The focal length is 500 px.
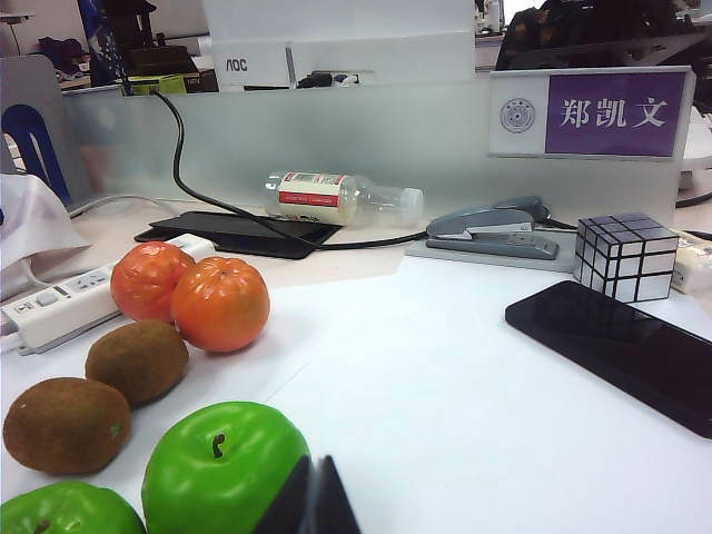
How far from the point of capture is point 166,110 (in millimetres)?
743

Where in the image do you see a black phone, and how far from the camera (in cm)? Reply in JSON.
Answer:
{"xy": [617, 350], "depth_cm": 35.6}

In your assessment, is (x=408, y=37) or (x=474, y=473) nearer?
(x=474, y=473)

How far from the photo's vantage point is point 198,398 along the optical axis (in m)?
0.373

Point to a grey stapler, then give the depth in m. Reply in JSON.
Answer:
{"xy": [490, 230], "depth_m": 0.526}

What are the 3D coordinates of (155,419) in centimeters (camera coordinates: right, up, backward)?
(-14.6, -10.9, -35.8)

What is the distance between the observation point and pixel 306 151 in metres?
0.684

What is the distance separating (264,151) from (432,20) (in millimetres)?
284

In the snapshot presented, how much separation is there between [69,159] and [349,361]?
2.285 ft

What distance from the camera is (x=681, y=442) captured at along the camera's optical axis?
29.5 centimetres

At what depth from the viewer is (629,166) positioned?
0.518 metres

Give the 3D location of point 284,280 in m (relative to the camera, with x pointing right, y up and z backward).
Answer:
(-0.082, -0.016, -0.529)

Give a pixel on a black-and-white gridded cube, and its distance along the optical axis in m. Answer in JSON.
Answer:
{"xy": [625, 256], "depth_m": 0.409}

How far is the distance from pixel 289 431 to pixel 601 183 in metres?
0.441

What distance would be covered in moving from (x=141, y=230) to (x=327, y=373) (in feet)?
1.471

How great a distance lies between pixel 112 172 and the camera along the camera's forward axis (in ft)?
2.795

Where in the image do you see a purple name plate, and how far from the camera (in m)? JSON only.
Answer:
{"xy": [606, 115], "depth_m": 0.502}

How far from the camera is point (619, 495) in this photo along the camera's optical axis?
10.56 inches

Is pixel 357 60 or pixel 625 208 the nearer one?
pixel 625 208

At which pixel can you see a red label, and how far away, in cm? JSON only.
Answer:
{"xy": [312, 199], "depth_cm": 62.5}

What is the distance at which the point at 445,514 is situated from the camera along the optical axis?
0.268m

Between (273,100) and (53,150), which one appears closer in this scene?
(273,100)
